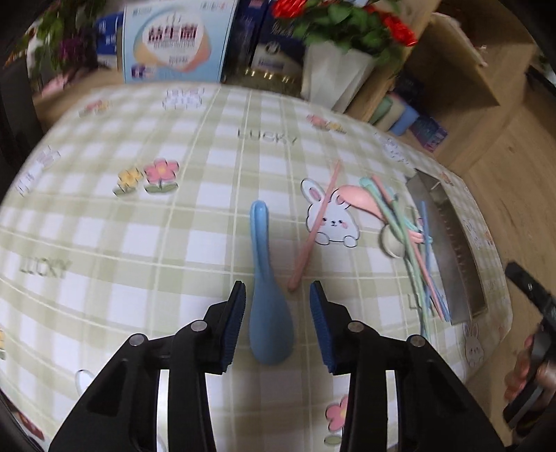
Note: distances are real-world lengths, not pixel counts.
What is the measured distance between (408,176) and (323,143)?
8.22 inches

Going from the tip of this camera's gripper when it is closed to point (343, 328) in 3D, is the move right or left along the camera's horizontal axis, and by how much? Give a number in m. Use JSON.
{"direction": "right", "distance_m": 0.026}

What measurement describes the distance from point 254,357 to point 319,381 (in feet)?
0.20

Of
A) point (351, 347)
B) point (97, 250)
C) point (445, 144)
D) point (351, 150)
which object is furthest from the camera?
point (445, 144)

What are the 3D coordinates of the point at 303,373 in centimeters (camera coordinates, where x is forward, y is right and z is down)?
(15.1, 2.3, 12.1)

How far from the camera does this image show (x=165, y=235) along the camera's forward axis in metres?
0.18

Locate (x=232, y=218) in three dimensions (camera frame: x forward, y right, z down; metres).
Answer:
(0.210, -0.044, -0.012)

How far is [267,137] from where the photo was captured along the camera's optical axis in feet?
0.97

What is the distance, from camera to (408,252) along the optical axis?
9.30 inches

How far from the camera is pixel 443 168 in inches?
21.00

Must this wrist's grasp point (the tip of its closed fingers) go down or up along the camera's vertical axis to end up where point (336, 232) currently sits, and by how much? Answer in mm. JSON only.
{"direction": "up", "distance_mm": 33}

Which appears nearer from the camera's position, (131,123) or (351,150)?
(131,123)

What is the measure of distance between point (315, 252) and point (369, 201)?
11.0 cm

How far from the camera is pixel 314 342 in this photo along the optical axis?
168 millimetres

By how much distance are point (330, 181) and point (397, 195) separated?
14.1cm

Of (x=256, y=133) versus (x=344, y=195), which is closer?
(x=344, y=195)

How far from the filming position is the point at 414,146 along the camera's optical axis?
0.57 meters

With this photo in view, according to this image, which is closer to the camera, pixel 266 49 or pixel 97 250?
pixel 97 250

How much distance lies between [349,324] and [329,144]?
1.071 ft

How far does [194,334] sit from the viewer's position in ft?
0.24

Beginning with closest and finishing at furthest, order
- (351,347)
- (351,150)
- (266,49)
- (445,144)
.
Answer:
(351,347) < (351,150) < (266,49) < (445,144)

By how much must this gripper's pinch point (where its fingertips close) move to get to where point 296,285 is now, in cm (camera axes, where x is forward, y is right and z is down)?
(6.2, 1.8, 1.6)

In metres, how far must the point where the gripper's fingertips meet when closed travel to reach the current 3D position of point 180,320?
0.09

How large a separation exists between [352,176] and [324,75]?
0.26 meters

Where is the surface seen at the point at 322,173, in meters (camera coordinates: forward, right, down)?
(0.288, 0.064, -0.081)

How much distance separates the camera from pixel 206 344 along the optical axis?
7.1cm

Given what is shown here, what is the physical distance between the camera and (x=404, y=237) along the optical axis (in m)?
0.24
